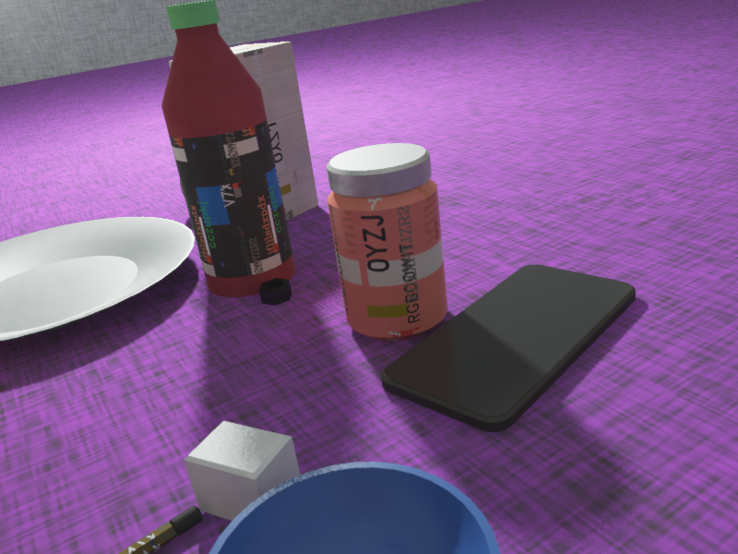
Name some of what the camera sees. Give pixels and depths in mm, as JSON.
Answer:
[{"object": "block", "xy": [239, 467], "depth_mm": 243}, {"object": "bottle", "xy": [224, 158], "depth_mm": 409}, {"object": "nut", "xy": [275, 291], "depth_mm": 426}, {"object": "phone", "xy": [508, 345], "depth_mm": 334}]

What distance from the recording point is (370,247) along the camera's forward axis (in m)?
0.34

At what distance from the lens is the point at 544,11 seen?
222.9cm

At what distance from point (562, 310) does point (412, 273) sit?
0.09 meters

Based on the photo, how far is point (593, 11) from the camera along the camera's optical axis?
2003mm

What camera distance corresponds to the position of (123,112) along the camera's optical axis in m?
1.33

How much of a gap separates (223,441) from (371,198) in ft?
0.46

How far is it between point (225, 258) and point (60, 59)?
7.626ft

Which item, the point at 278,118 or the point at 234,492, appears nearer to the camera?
the point at 234,492

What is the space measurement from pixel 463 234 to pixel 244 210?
17.1 centimetres

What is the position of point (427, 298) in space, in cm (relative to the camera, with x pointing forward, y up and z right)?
(35.7, -1.2, 3.2)

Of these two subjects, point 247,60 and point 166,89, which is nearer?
point 166,89

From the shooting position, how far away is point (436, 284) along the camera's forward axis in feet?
1.18

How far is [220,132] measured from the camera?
1.320 ft

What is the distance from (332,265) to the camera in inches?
18.83

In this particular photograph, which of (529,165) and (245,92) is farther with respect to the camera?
(529,165)

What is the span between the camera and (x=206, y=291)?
1.526 feet

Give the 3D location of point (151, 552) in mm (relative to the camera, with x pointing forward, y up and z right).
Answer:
(247, -104, -82)
